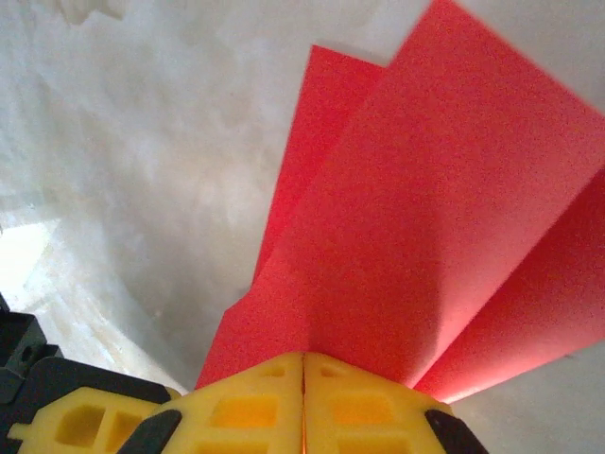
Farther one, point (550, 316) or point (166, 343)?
point (166, 343)
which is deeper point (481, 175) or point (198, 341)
point (198, 341)
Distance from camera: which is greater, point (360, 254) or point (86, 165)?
point (86, 165)
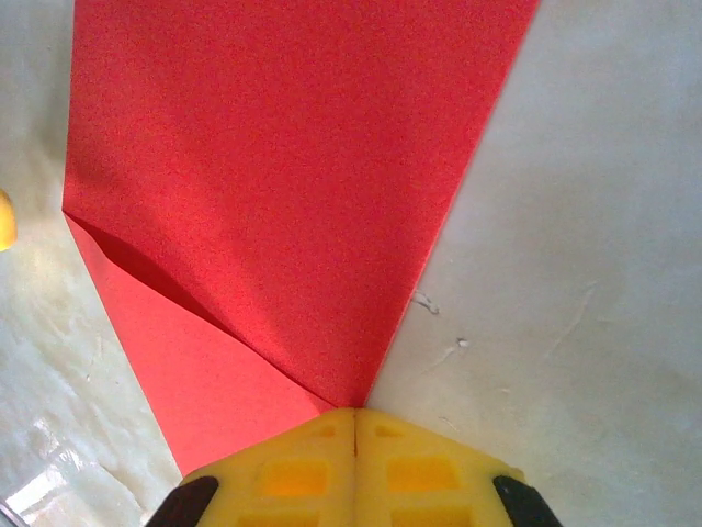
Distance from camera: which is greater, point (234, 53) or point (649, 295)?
point (234, 53)
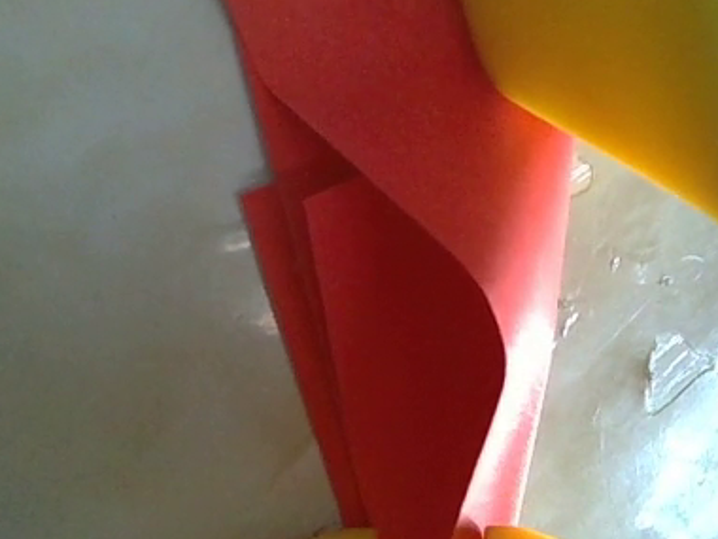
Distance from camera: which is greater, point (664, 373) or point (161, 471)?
point (664, 373)
